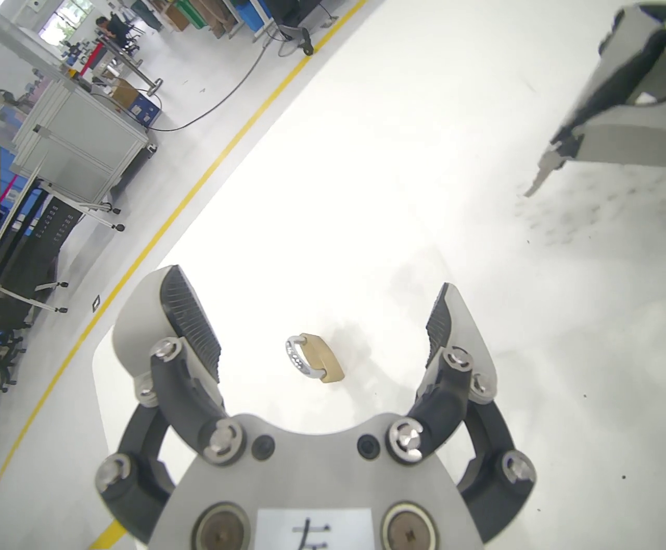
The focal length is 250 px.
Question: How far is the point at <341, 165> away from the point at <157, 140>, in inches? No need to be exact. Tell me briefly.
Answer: I'd say 126 in.

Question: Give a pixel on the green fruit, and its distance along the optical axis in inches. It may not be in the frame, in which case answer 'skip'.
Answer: skip

